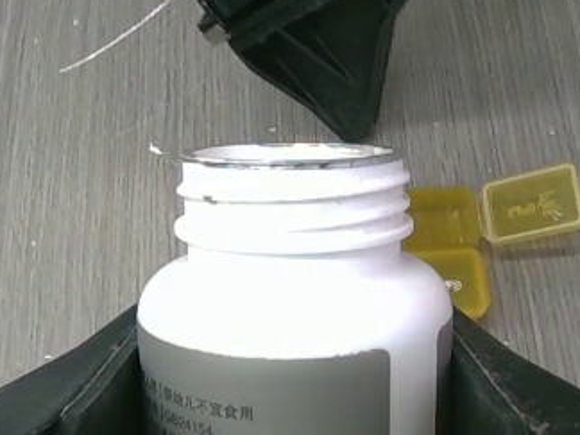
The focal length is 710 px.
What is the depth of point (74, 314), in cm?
31.5
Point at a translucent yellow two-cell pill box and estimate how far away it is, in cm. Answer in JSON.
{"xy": [528, 206], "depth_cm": 28.7}
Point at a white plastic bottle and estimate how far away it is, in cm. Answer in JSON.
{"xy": [294, 337], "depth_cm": 9.2}
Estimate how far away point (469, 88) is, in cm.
33.8
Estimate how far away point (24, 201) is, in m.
0.338
